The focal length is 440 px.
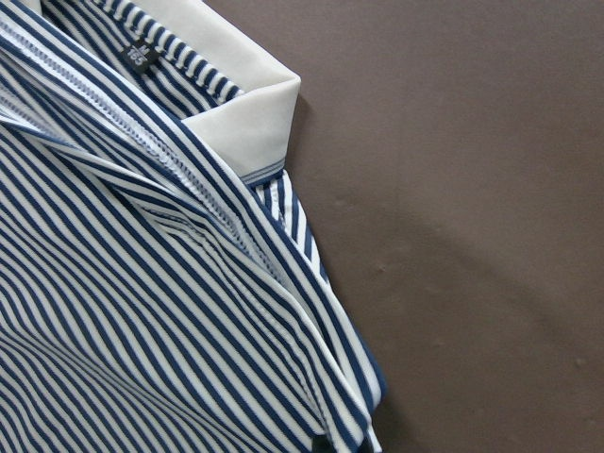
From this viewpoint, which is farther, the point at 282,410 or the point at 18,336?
the point at 18,336

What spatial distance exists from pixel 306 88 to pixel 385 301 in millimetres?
104

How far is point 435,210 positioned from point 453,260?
23 millimetres

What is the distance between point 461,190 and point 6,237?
0.683 feet

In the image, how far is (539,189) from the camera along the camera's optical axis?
0.608ft

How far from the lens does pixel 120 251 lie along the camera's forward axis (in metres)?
0.191

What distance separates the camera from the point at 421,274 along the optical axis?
19.2cm

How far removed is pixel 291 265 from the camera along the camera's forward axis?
0.579 ft

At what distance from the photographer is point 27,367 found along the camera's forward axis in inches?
7.95

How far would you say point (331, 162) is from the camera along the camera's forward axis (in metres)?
0.199

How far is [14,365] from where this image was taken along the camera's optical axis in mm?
204

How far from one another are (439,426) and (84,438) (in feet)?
0.524

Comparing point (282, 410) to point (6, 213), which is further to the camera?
point (6, 213)

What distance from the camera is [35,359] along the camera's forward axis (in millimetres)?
200

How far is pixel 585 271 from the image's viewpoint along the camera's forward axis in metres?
0.182

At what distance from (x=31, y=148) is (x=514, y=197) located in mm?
216

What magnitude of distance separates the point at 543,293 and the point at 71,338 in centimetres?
20.3

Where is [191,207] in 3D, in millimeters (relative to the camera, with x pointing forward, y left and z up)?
(179, 46, 7)

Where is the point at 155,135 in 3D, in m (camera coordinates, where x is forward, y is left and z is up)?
(0.182, 0.062, 0.037)

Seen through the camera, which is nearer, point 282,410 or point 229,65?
point 282,410

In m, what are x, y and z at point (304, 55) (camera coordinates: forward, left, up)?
(0.202, -0.001, 0.079)
